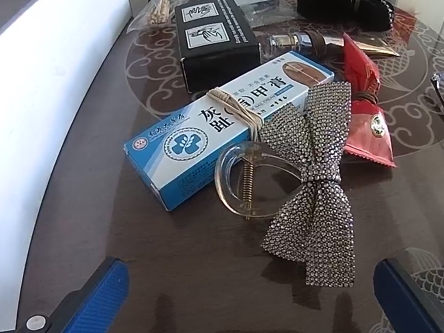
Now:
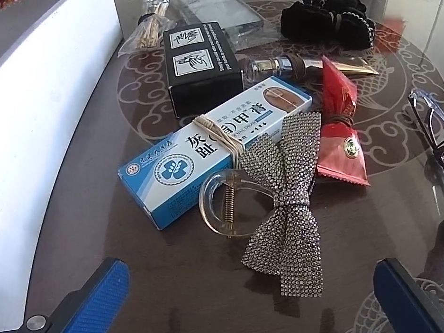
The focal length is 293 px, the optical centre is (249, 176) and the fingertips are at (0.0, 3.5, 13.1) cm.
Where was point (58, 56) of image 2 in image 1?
[62, 28]
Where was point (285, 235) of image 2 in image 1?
[314, 216]
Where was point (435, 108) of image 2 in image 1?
out of view
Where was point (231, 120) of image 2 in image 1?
[249, 93]
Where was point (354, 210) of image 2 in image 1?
[380, 193]
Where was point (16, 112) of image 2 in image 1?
[14, 84]
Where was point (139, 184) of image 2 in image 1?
[146, 159]
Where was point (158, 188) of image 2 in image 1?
[168, 164]
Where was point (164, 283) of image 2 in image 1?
[172, 271]
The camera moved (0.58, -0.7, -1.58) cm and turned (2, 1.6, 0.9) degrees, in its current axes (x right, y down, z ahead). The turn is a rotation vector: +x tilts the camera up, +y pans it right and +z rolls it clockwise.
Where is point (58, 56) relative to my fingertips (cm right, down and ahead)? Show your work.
In image 1: (62, 28)
Lens distortion: too large to triangulate
Estimated depth ~ 18.4 cm
Right of the camera ~ -15.4 cm
Down from the camera ~ -9.7 cm
Offset = (right, down, depth) - fingertips = (-15.4, -9.7, 18.4) - (0.0, 3.5, 13.1) = (-15.4, -13.2, 5.3) cm
Would closing now pinch that exact spot? no
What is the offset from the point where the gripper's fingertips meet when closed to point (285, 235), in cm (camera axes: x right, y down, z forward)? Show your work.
In image 1: (314, 216)
Lens distortion: small
With the camera's turn undone = (314, 216) rotated by (-2, -1.6, -0.9) degrees = (306, 225)
Disparity in x = 306 - 285 = 21 px
Pixels from centre = 306 - 249 = 57 px
Depth = (focal length * move right - pixels from centre * move ahead) / disparity = (293 * 0.58 - 57 * (-1.58)) / 21 = (169.94 - (-90.06)) / 21 = 260 / 21 = 12.4 cm
Right of the camera = (x - centre x) * depth / focal length = (285 - 249) * 12.4 / 293 = 1.5 cm
Down from the camera = (y - centre y) * depth / focal length = (235 - 176) * 12.4 / 293 = 2.5 cm
Offset = (right, down, depth) - fingertips = (1.5, 2.5, 12.4) - (0.0, 3.5, 13.1) = (1.5, -1.0, -0.7) cm
Would closing now pinch that exact spot? maybe
